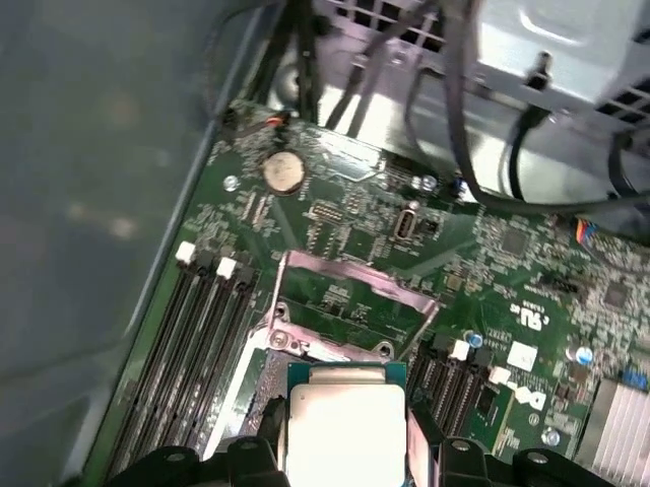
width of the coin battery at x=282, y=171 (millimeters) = 21
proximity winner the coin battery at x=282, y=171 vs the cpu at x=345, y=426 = cpu
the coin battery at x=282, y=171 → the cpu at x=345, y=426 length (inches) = 4.7
